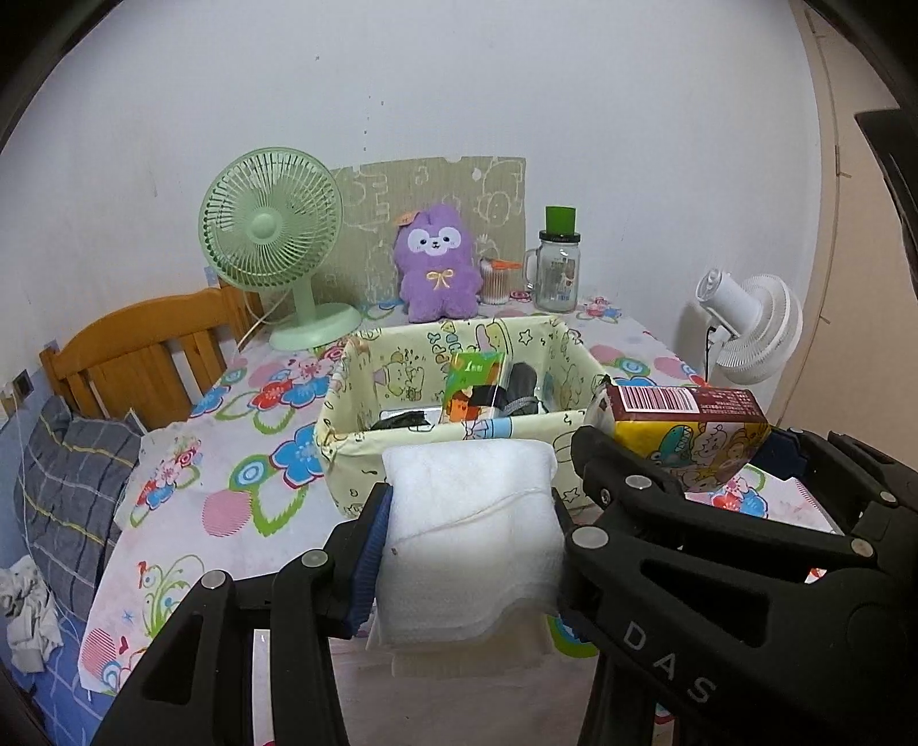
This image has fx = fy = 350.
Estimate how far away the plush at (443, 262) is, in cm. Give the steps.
True size: about 12.7 cm
Edge pixels: (398, 270), (472, 258)
Apparent size = sqrt((472 - 398)^2 + (270 - 258)^2) = 75 px
Depth = focal length * true size / apparent size = 350 * 12.7 / 75 = 59.3 cm
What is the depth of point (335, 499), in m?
0.21
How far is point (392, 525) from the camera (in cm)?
10.1
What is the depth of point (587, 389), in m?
0.25
